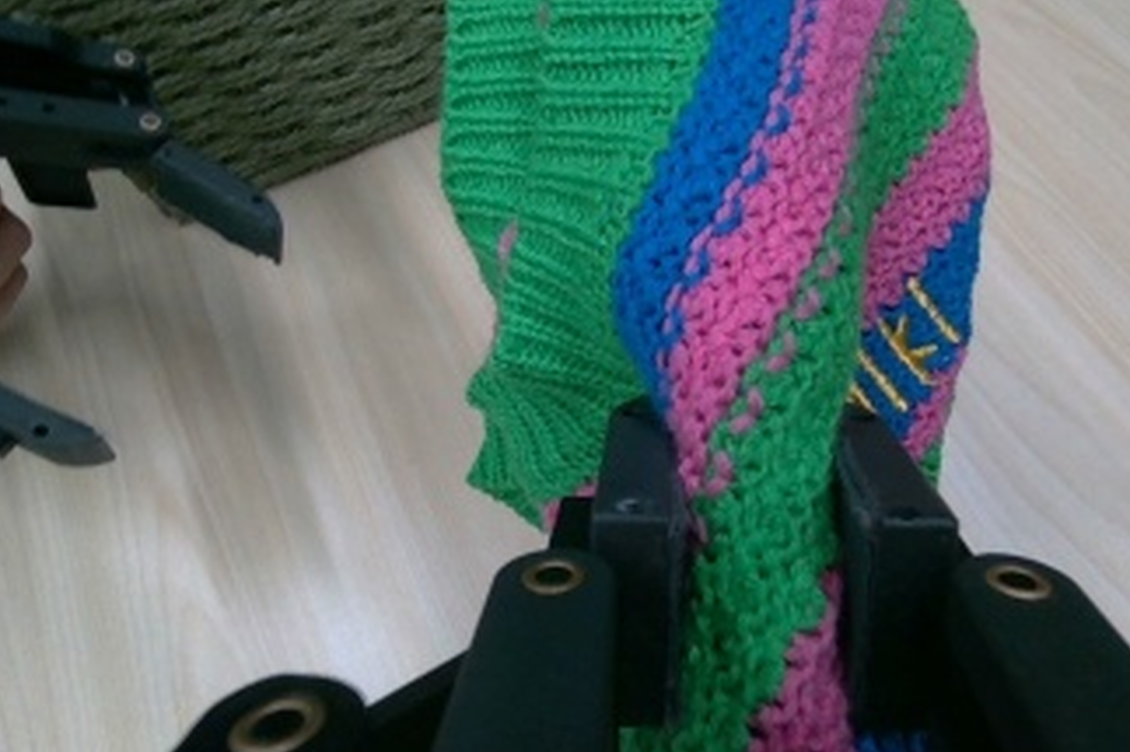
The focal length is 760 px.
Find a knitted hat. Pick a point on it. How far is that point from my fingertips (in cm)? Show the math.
Where the fingertips would meet: at (723, 442), depth ≈ 11.2 cm
Knitted hat: at (718, 134), depth ≈ 9.0 cm
Forward = object depth - fingertip depth = 9.0 - 11.2 = -2.2 cm
Right of the fingertips ≈ -0.2 cm
Down from the fingertips ≈ -3.8 cm
Distance = √(forward² + right² + down²) = √((-2.2)² + (-0.2)² + (-3.8)²) = 4.4 cm
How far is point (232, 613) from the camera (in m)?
0.26
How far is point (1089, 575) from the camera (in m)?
0.25
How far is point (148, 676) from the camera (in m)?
0.26
